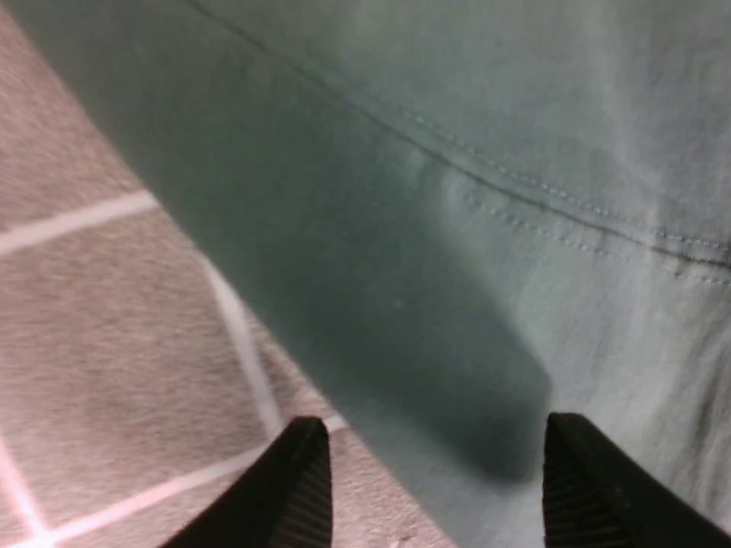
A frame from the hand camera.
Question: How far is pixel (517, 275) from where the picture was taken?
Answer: Around 0.125 metres

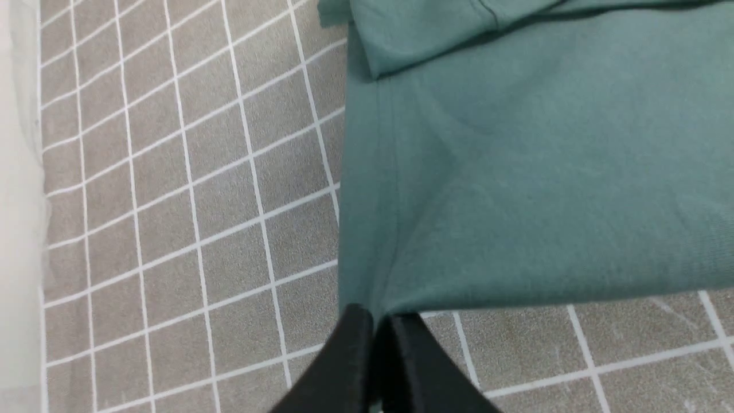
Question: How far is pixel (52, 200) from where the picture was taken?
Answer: Around 0.386 metres

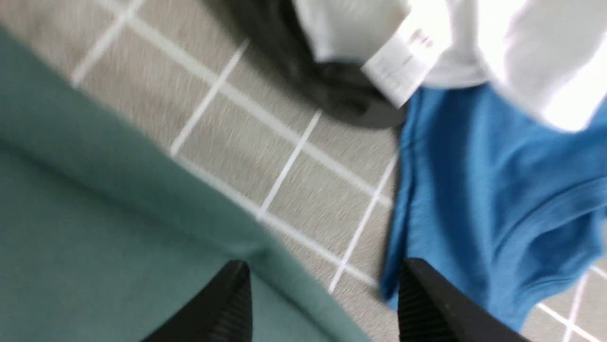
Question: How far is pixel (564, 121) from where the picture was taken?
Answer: Around 0.196 metres

